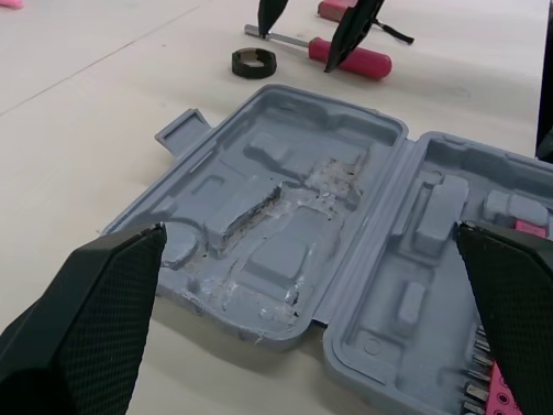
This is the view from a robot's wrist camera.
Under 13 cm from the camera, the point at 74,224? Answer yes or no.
No
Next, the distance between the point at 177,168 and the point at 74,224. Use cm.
About 7.0 cm, straight-line.
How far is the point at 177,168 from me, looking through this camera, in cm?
Depth: 27.0 cm.
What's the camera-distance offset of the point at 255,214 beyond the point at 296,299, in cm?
My estimate is 3.9 cm.
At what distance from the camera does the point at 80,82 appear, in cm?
I'd estimate 38.8 cm.
